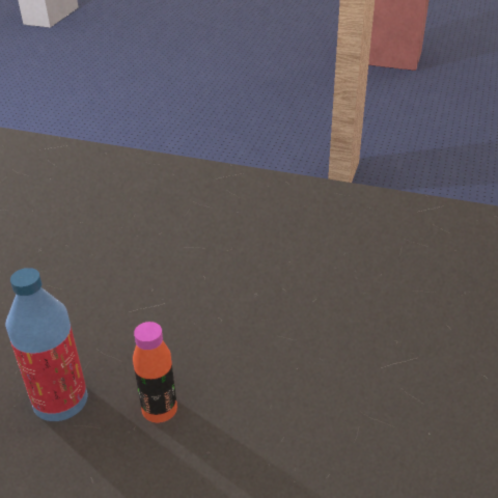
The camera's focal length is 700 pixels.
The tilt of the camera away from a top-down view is 51°.
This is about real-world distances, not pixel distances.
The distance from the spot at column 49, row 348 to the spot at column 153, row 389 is 0.124 metres.
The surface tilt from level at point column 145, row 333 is 0°.
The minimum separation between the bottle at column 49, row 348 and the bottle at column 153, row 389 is 0.070 metres.
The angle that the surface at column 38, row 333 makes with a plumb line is 26°.
